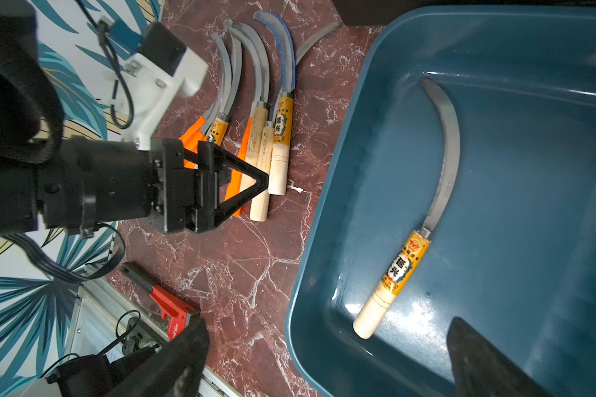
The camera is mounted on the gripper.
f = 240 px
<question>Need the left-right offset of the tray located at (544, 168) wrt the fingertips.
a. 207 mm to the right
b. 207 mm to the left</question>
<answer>a. 207 mm to the right</answer>
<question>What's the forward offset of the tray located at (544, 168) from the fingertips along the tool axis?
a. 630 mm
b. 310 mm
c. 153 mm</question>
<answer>c. 153 mm</answer>
